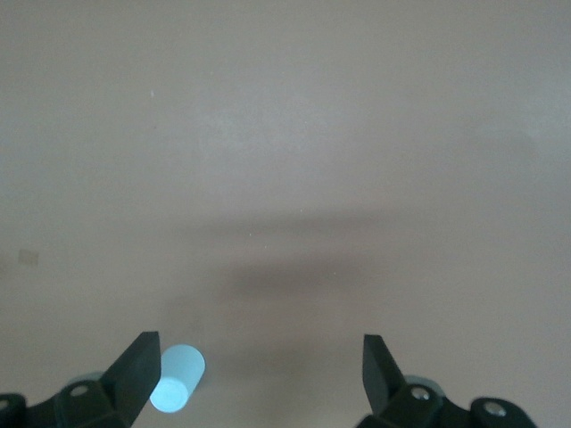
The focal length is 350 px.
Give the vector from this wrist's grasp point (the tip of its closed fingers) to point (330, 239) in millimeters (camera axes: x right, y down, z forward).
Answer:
(81, -20, 401)

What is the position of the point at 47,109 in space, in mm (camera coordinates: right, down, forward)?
(-362, -160, 516)

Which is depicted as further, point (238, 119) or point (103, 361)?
point (103, 361)

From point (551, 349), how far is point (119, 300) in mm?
757

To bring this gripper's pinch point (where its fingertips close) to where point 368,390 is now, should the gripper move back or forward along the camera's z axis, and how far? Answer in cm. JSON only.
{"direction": "back", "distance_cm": 2.8}

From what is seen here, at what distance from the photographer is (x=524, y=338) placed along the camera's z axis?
60.7cm

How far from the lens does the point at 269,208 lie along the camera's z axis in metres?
0.553

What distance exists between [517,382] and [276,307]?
0.461m

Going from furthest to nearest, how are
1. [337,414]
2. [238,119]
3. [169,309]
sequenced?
[337,414] → [169,309] → [238,119]

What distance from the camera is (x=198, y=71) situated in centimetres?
52.0

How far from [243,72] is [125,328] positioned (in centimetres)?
45.4

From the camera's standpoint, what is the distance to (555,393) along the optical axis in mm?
624

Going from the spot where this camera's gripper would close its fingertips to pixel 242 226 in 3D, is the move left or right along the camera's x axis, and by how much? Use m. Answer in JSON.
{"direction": "left", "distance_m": 0.062}

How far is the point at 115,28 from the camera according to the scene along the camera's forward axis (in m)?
0.506

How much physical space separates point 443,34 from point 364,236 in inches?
13.37

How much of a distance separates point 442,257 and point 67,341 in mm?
641

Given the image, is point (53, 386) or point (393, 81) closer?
point (393, 81)

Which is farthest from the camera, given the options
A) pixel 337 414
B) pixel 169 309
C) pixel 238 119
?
pixel 337 414

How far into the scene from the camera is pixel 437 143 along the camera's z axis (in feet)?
1.816

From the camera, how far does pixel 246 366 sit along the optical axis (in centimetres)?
58.7

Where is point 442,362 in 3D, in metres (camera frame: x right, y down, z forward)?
(0.272, 0.260, 0.605)

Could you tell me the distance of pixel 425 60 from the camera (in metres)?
0.536

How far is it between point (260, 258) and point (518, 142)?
1.518 feet

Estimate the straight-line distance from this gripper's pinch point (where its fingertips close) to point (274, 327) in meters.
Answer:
0.436

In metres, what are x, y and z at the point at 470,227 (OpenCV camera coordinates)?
(0.306, 0.021, 0.575)

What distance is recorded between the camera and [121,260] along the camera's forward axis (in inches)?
21.75

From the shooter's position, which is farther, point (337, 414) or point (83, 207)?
point (337, 414)
